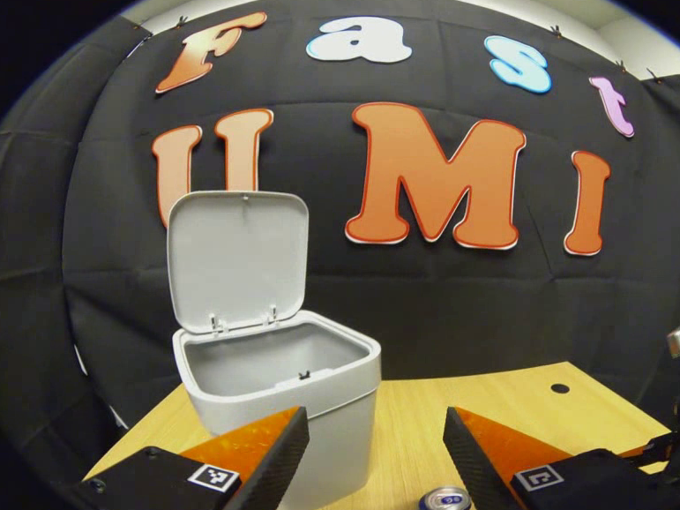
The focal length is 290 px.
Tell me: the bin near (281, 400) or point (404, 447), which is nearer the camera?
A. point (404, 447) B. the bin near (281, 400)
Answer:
B. the bin near (281, 400)
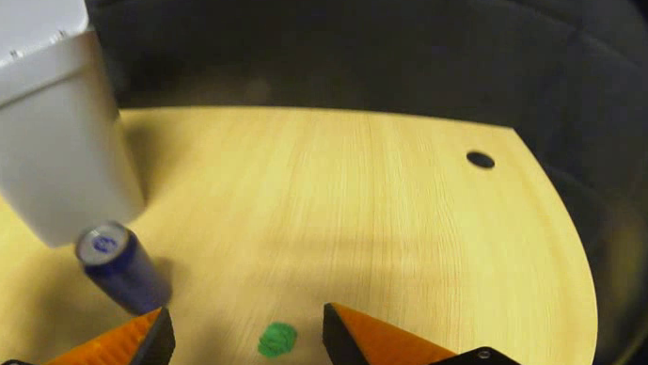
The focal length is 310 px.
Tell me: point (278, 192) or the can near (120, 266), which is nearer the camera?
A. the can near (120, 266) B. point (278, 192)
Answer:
A. the can near (120, 266)
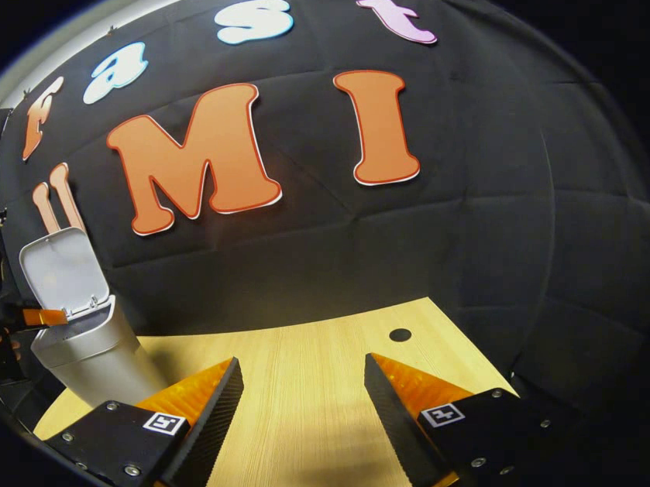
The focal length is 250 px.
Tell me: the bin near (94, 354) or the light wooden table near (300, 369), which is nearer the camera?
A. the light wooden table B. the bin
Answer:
B. the bin
